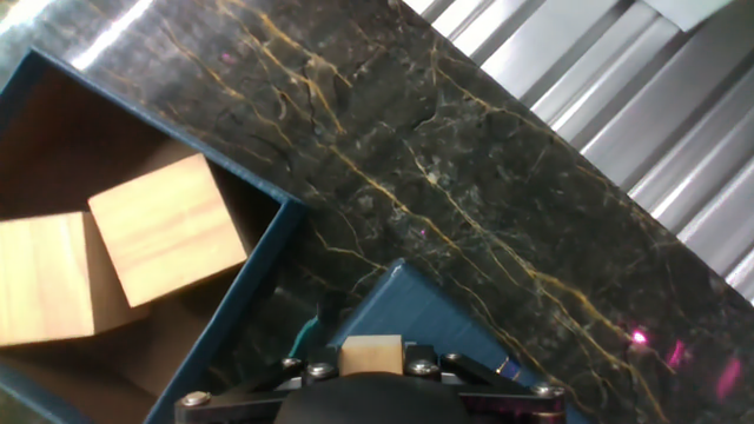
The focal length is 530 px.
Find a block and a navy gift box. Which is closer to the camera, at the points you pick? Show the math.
Block: at (64, 302), depth ~ 25.7 cm
Navy gift box: at (83, 140), depth ~ 31.7 cm
Depths: 25.7 < 31.7
Answer: block
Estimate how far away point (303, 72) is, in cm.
32.4
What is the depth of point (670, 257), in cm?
31.9
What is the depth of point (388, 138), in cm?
32.2
